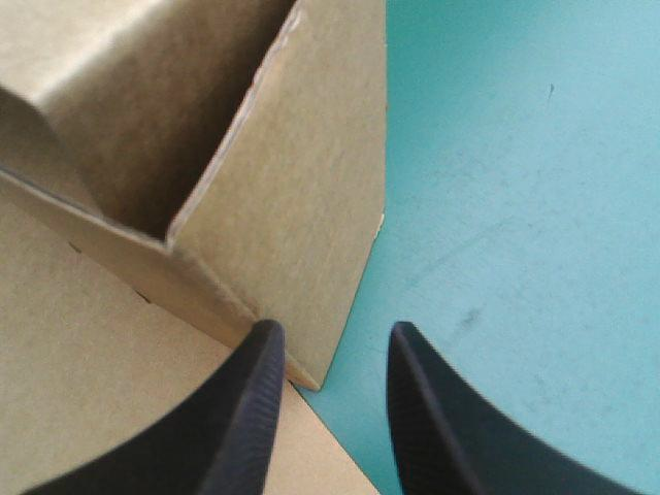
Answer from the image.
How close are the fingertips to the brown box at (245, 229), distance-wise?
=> 41 millimeters
